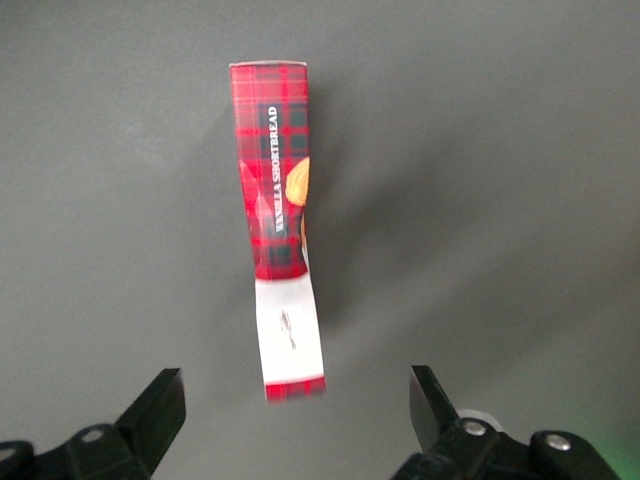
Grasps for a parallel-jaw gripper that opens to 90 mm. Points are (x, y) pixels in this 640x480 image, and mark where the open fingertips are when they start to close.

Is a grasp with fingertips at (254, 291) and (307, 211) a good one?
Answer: No

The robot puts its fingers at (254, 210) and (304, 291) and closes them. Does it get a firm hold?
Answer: No

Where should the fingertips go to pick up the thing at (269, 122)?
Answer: [[234, 240], [320, 233]]

